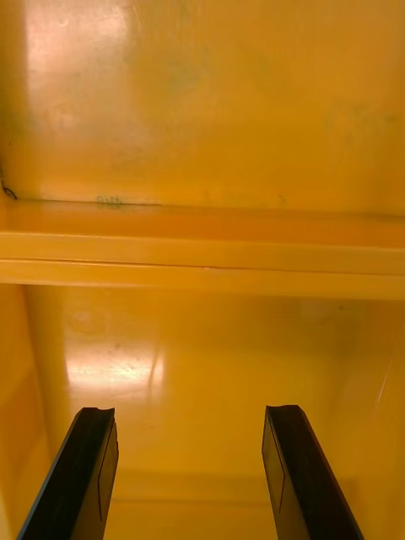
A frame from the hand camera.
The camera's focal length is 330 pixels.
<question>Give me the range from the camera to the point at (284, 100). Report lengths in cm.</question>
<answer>approximately 20.9cm</answer>
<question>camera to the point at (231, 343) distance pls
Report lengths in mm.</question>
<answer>approximately 272mm</answer>
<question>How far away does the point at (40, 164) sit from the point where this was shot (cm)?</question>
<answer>approximately 22.4cm</answer>
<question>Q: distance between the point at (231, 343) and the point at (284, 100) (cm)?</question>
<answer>approximately 18.3cm</answer>
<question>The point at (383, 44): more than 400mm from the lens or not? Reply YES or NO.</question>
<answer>NO</answer>
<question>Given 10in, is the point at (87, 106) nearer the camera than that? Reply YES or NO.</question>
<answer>YES</answer>
